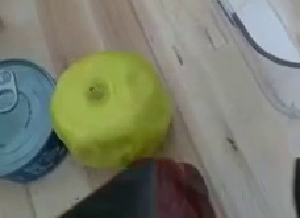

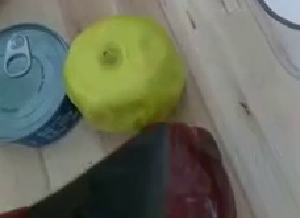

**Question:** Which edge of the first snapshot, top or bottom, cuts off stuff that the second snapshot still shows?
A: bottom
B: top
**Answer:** A

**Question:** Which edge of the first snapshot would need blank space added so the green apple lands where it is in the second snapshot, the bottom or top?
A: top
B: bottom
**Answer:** B

